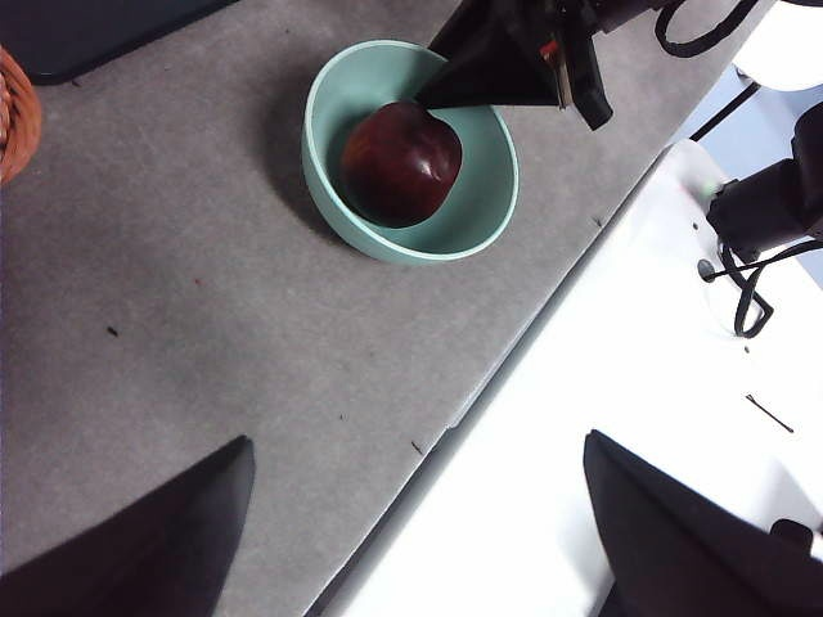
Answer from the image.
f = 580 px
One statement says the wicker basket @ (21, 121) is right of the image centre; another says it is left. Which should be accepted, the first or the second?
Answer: the second
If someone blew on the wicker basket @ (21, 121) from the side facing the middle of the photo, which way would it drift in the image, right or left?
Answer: left
